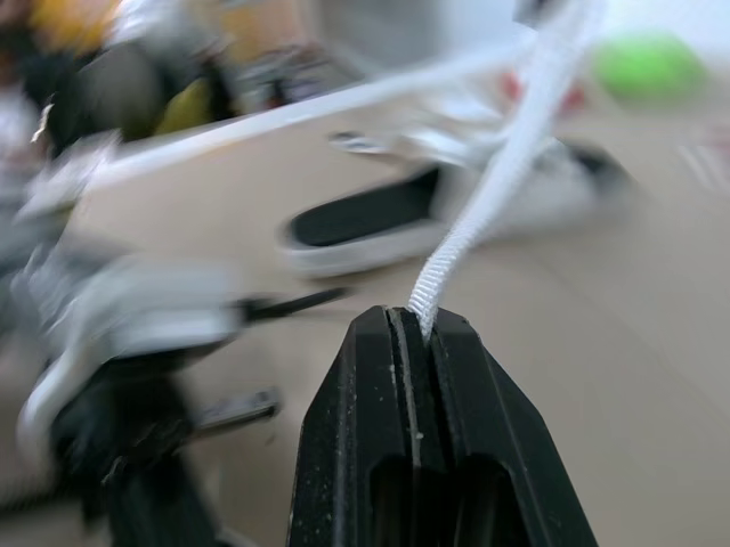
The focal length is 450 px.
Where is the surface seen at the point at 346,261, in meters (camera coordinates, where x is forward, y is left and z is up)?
(0.282, 0.013, 0.009)

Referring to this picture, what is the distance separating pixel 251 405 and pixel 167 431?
0.043m

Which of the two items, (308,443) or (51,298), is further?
(51,298)

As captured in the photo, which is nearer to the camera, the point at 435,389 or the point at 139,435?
the point at 435,389

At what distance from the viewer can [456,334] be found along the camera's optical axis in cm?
7.6

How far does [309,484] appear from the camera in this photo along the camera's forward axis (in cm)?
5.7

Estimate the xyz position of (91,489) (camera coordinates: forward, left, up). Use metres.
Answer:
(0.145, 0.090, -0.070)

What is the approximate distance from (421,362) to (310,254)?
21.7cm

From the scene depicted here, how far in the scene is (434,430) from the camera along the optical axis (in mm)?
61

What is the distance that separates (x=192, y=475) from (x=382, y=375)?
130mm

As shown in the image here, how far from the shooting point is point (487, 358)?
72mm

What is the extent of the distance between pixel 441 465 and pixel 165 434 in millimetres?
124

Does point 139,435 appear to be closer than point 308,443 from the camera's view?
No

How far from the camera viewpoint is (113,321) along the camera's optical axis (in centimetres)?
14.7

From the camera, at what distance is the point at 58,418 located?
144 mm

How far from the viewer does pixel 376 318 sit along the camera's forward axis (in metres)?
0.081

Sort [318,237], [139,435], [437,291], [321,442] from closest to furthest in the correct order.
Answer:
[321,442], [437,291], [139,435], [318,237]

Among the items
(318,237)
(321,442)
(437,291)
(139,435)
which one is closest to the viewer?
(321,442)

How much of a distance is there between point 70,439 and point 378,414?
13.2 cm

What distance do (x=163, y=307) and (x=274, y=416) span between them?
0.076 meters

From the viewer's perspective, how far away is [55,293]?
0.515 feet

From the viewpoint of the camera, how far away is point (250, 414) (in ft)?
0.619

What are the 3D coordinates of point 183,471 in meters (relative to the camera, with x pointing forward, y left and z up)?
(0.156, 0.065, -0.069)
